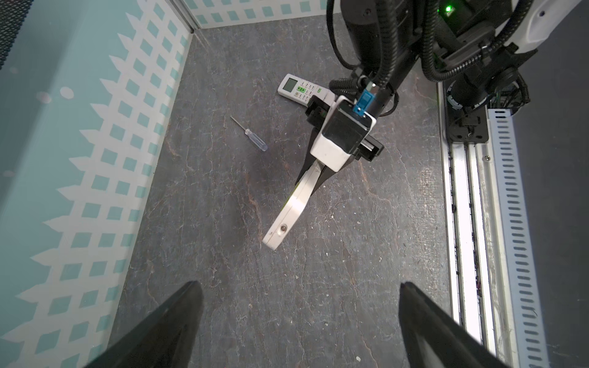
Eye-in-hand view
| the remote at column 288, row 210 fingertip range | 9.5 centimeters |
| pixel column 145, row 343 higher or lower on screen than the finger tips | lower |
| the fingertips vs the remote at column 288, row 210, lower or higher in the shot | lower |
